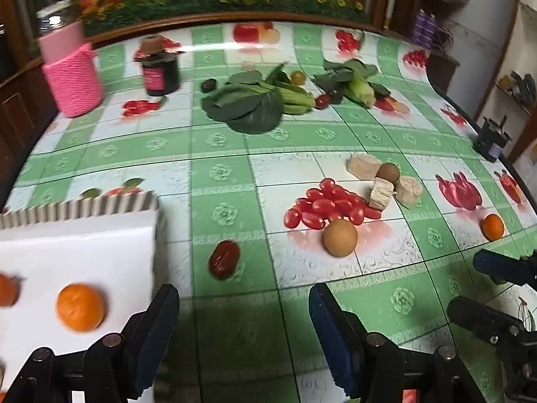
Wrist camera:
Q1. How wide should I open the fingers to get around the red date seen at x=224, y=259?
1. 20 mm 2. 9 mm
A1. 1.

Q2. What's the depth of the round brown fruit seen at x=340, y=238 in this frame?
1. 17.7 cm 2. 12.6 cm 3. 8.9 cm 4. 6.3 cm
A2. 1.

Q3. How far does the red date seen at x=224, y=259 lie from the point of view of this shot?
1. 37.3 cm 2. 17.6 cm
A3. 2.

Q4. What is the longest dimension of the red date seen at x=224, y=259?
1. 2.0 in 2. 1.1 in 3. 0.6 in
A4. 2.

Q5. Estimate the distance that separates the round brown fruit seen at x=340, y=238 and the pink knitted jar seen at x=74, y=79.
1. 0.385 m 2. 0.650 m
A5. 1.

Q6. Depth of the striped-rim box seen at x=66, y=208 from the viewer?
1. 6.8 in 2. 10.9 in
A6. 1.

